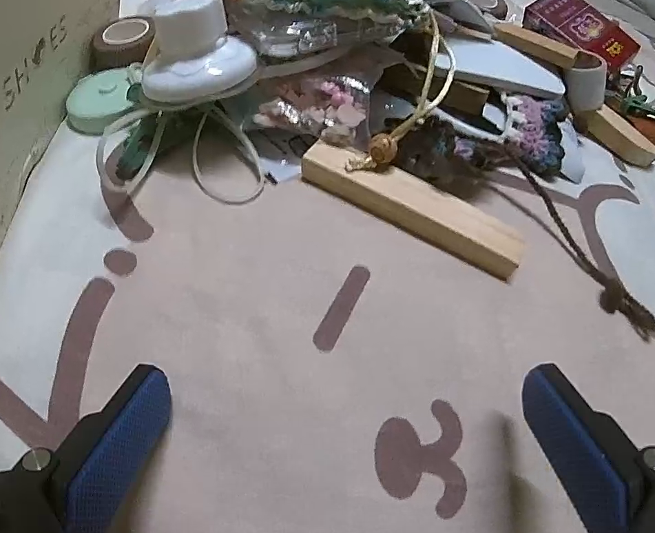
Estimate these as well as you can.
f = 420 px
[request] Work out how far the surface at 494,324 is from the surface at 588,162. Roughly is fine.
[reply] ~6 in.
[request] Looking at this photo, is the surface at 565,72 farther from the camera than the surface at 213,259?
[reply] Yep.
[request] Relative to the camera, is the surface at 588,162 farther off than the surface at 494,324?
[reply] Yep.
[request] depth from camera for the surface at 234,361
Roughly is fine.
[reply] ~5 in.
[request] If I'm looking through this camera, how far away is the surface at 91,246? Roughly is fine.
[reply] ~6 in.
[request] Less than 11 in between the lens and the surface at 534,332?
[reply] Yep.
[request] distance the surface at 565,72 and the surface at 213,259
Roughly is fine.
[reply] ~9 in.
